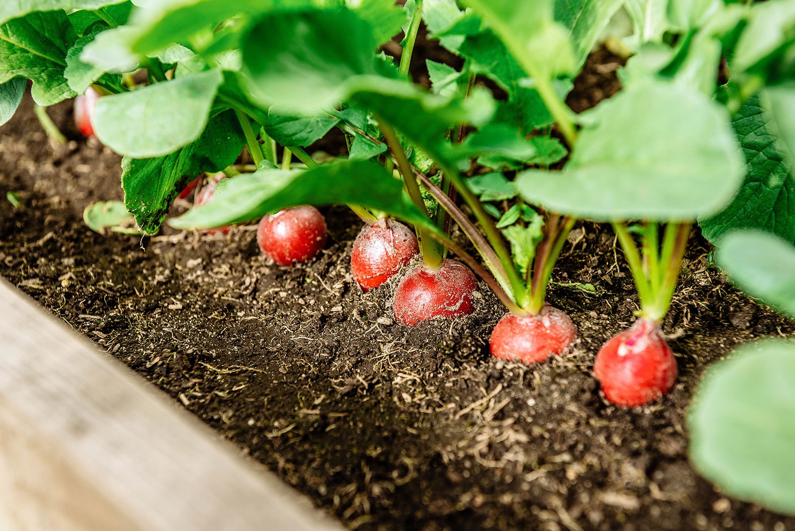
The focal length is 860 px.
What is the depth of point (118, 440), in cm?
24.0
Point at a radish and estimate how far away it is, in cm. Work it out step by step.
Location: (532, 335)
Edges: (489, 344), (576, 327)
Size in the image = sqrt((576 - 489)^2 + (344 - 327)^2) = 89 px
Physical size ≈ 3.1 cm
Distance from the camera = focal length * physical size / size in the image = 860 * 3.1 / 89 = 30.0 cm
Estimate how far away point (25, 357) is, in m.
0.27
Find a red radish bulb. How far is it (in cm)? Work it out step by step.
Location: (636, 366)
Edges: (613, 403), (659, 323)
Size in the image = sqrt((659 - 613)^2 + (403 - 323)^2) = 92 px
Physical size ≈ 2.9 cm
Distance from the camera = focal length * physical size / size in the image = 860 * 2.9 / 92 = 27.1 cm
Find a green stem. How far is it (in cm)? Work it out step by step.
Location: (415, 196)
Edges: (375, 115), (437, 269)
Size in the image = sqrt((437 - 375)^2 + (269 - 115)^2) = 166 px
Physical size ≈ 6.0 cm
Distance from the camera = focal length * physical size / size in the image = 860 * 6.0 / 166 = 31.1 cm
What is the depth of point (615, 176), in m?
0.23
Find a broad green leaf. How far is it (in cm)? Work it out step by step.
Location: (307, 192)
Edges: (169, 222), (402, 187)
Size in the image = sqrt((402 - 169)^2 + (222 - 187)^2) = 236 px
Physical size ≈ 7.1 cm
Distance from the camera = focal length * physical size / size in the image = 860 * 7.1 / 236 = 25.9 cm
